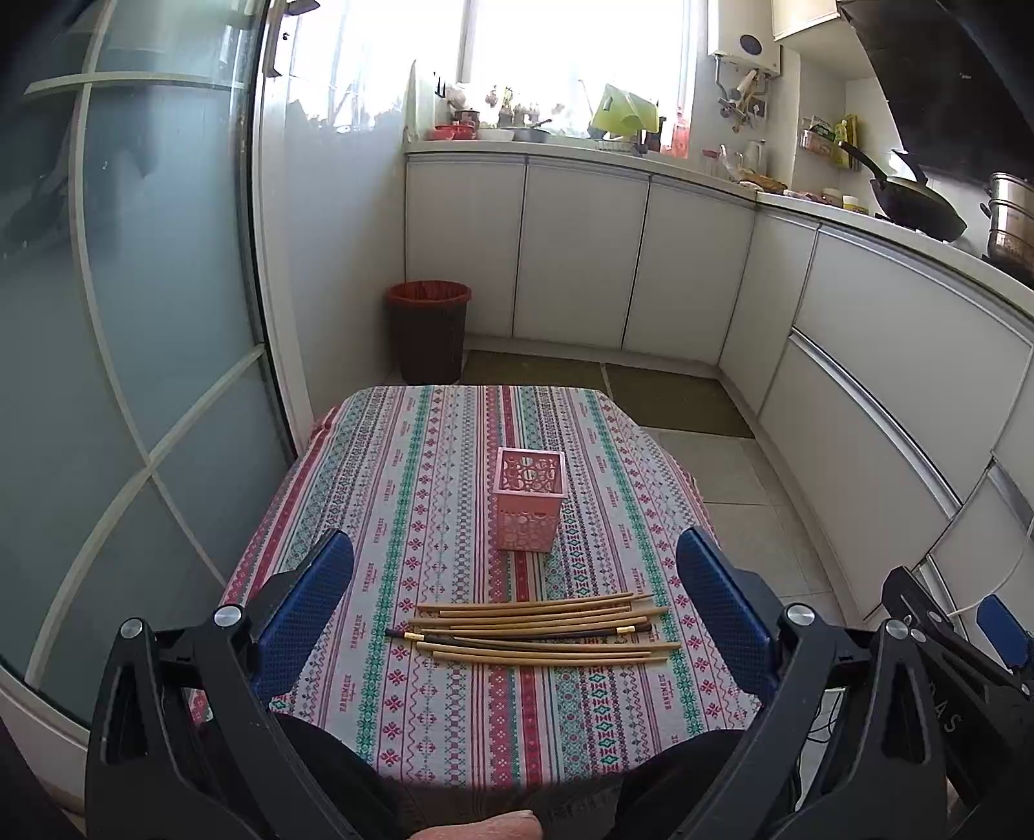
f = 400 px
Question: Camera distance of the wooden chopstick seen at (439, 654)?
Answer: 13.3 inches

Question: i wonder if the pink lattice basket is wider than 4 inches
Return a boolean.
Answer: False

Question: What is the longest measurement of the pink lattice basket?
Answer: 4.7 inches

